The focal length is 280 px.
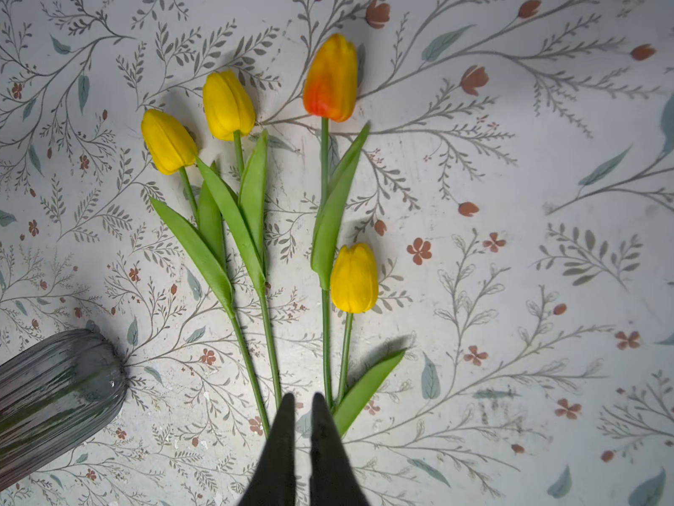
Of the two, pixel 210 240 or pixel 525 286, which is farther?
pixel 210 240

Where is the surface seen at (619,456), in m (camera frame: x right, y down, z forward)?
(0.179, 0.122, 0.207)

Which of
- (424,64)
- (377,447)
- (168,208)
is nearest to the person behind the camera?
(424,64)

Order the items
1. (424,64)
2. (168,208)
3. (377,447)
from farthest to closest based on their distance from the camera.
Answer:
(377,447)
(168,208)
(424,64)

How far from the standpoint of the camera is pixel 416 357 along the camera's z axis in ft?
0.725

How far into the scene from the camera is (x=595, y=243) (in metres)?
0.187

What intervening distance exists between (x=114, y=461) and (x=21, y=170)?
0.318m

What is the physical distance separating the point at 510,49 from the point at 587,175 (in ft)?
0.265

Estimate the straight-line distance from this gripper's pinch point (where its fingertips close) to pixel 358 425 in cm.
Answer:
16.8

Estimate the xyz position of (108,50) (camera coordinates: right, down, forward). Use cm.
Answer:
(-19.4, -16.0, 21.7)

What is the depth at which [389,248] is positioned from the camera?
8.23 inches

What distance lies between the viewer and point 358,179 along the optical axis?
0.667 ft

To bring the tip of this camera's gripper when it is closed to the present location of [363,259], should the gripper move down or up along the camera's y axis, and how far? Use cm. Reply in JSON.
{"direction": "up", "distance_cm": 4.5}

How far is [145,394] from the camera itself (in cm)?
27.9

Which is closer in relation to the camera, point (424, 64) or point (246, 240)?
point (424, 64)

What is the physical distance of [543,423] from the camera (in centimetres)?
21.3

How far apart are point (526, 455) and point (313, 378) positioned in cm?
15.8

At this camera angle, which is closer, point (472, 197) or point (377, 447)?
point (472, 197)

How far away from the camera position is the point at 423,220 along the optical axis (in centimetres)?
20.1

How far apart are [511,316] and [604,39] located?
0.153 m

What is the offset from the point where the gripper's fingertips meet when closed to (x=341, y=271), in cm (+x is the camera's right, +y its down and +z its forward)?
(1.2, -3.8, 9.5)

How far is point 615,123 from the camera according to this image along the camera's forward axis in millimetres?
173

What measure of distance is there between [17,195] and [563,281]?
0.492 m

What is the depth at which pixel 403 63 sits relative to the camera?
18.5 centimetres

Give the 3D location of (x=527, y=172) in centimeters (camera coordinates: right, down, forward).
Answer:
(11.4, -4.6, 18.5)

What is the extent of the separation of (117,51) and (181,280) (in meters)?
0.188

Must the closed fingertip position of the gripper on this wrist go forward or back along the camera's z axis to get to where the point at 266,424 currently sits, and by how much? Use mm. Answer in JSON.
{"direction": "back", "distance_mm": 18}
